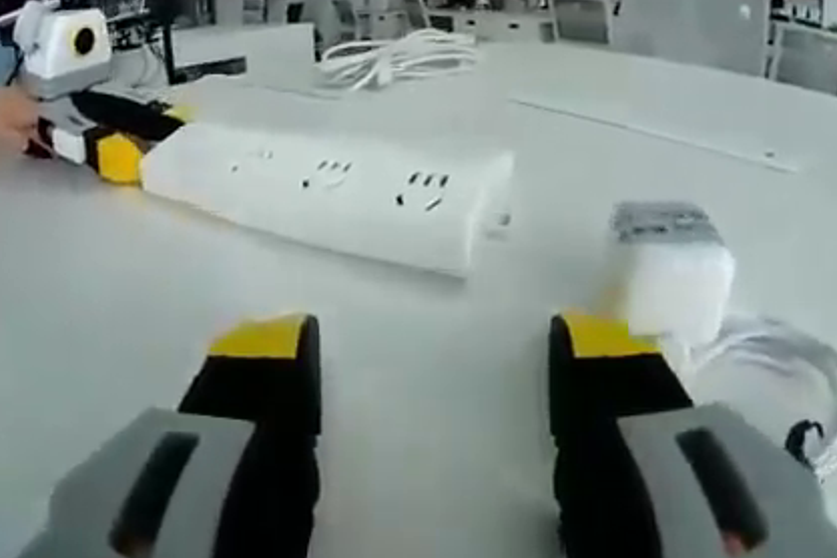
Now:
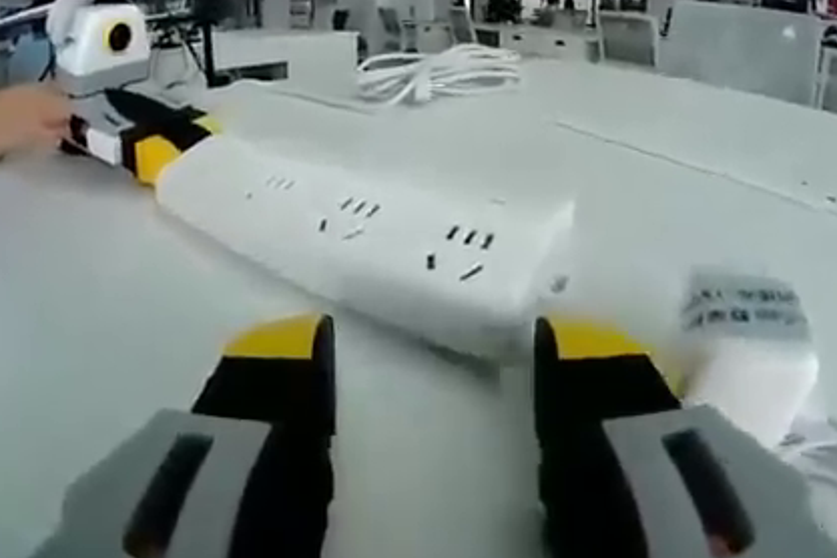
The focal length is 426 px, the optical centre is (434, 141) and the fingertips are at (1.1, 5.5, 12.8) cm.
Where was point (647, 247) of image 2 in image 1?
[591, 198]
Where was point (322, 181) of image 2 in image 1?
[300, 150]
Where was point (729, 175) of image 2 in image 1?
[676, 138]
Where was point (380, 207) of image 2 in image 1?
[353, 164]
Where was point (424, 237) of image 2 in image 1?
[392, 183]
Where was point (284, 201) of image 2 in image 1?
[267, 169]
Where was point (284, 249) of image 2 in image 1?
[269, 208]
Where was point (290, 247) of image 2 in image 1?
[275, 206]
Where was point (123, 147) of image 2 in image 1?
[86, 146]
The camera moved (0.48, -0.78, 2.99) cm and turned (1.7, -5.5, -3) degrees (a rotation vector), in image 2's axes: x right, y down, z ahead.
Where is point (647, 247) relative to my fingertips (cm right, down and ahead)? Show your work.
Same point in image 1: (591, 198)
Lens distortion: too large to triangulate
Depth: about 17.7 cm
Right of the camera: about 10.0 cm
Down from the camera: about 5.0 cm
Offset = (right, down, depth) - fingertips = (10.0, 5.0, 17.7) - (1.1, 5.5, 12.8) = (8.9, -0.5, 4.9) cm
Between the fingers? no
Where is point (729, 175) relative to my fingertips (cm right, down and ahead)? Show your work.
Same point in image 1: (676, 138)
Lens distortion: too large to triangulate
Depth: about 25.9 cm
Right of the camera: about 21.8 cm
Down from the camera: about 2.6 cm
Offset = (right, down, depth) - fingertips = (21.8, 2.6, 25.9) - (1.1, 5.5, 12.8) = (20.7, -2.9, 13.1) cm
Between the fingers? no
